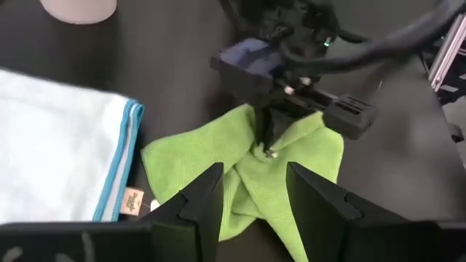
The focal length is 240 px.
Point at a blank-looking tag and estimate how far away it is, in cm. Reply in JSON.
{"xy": [132, 203], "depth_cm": 23.8}
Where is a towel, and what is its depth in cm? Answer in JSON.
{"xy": [70, 126], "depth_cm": 22.7}
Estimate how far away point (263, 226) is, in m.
0.263
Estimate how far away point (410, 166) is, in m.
0.353
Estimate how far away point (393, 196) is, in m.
0.321
